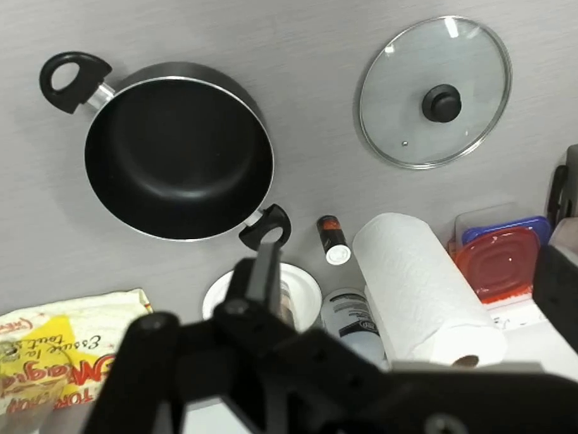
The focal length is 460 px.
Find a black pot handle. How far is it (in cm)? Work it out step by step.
Position in the image: (66, 98)
Edge pixels: (50, 102), (88, 53)
Apparent span = √((88 − 50)² + (102 − 53)²) = 62 px
Actual span ≈ 7.4 cm
Distance = focal length × actual span / apparent span = 460 × 7.4 / 62 = 54.9 cm
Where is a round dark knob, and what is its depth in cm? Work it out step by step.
Position in the image: (442, 98)
Edge pixels: (422, 103), (461, 103)
Apparent span = 461 − 422 = 39 px
Actual span ≈ 5.7 cm
Distance = focal length × actual span / apparent span = 460 × 5.7 / 39 = 67.2 cm
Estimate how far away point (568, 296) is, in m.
0.14
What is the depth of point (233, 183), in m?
0.72
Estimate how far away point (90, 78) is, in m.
0.53
